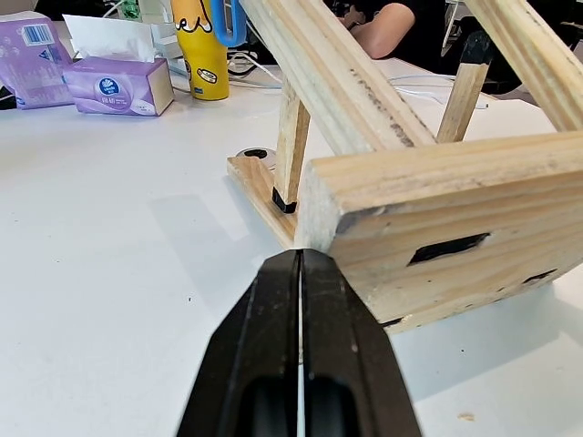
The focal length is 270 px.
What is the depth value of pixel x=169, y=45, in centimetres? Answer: 55.0 centimetres
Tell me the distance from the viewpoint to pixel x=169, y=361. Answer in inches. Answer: 6.5 inches
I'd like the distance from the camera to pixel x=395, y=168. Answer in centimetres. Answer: 8.4 centimetres
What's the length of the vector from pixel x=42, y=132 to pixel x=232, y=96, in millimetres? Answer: 296 millimetres
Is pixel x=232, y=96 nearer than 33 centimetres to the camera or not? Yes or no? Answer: no
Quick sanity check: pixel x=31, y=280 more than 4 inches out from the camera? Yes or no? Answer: yes
